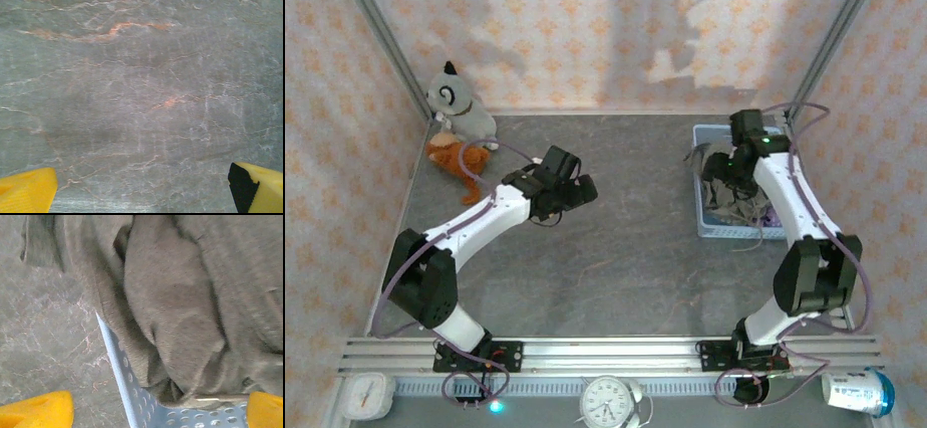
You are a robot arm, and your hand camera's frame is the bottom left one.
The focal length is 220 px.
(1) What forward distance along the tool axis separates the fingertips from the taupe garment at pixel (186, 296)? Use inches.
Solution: roughly 3.2 in
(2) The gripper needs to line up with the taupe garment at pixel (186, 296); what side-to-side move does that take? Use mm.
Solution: right: 19 mm
